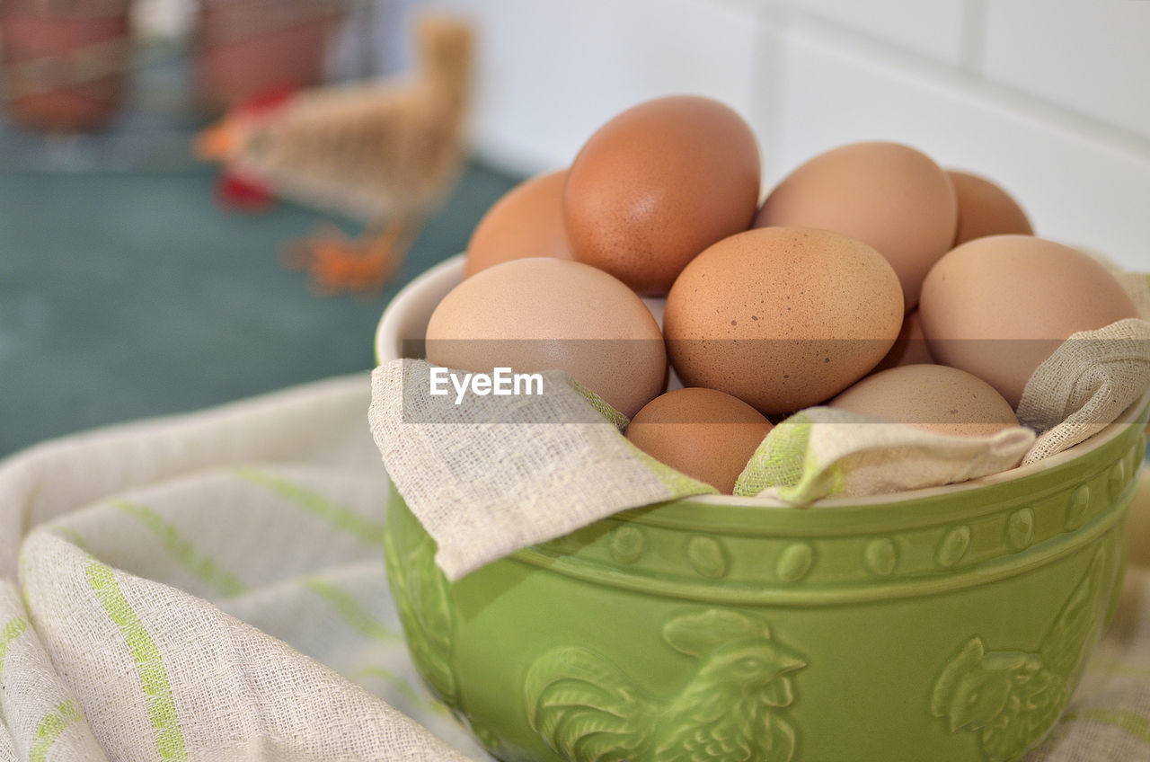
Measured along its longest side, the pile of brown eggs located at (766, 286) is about 167 millimeters.
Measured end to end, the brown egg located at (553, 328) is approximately 56 millimeters.
